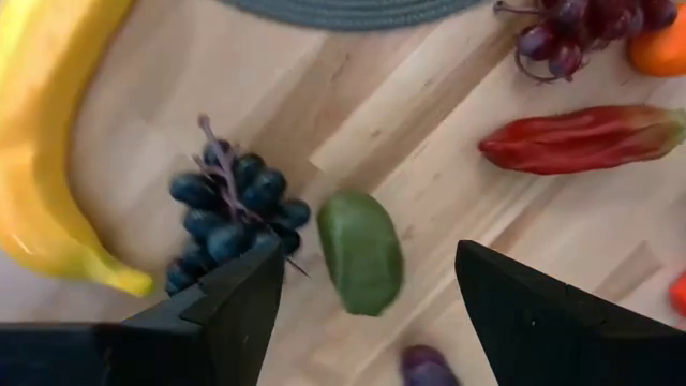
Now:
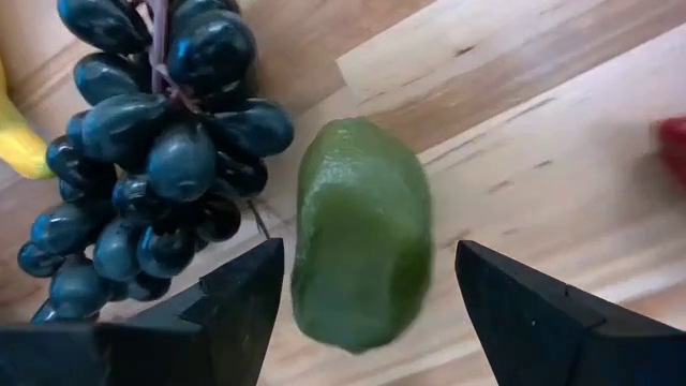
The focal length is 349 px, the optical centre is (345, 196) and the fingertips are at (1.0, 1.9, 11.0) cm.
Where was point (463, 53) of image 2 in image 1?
[376, 135]
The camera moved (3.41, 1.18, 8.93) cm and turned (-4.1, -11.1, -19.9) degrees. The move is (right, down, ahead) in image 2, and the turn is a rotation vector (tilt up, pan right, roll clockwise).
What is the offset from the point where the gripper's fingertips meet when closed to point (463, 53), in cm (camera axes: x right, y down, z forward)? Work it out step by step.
In image 1: (376, 135)
Lens distortion: small
Without the rotation = (376, 135) rotated by (4.1, 11.1, 19.9) degrees = (471, 133)
Shift in y = 133 - 53 = 80 px
Pixels from centre = 133 - 196 = -63 px
Depth = (focal length × move down - pixels from centre × move ahead) / shift = (349 × 1.18 - (-63) × 8.93) / 80 = (411.82 - (-562.59)) / 80 = 974.41 / 80 = 12.2 cm
Right of the camera = (x - centre x) × depth / focal length = (463 - 345) × 12.2 / 349 = 4.1 cm
Down from the camera = (y - centre y) × depth / focal length = (53 - 196) × 12.2 / 349 = -5.0 cm
From the fingertips = (right, down, depth) - fingertips = (4.1, -5.0, 12.2) - (1.0, 1.9, 11.0) = (3.1, -6.9, 1.2) cm
Between the fingers? no
